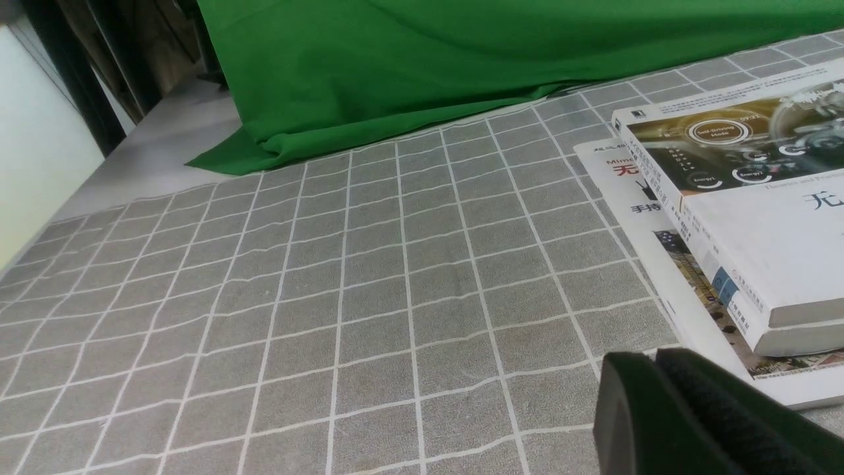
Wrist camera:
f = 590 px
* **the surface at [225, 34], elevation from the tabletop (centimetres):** 12.7
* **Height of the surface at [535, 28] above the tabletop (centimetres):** 6.3
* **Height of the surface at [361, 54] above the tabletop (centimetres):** 7.7
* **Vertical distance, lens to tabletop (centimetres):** 24.0
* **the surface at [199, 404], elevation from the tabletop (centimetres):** 0.0
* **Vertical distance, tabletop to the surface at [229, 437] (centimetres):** 0.0
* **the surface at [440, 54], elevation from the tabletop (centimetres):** 5.8
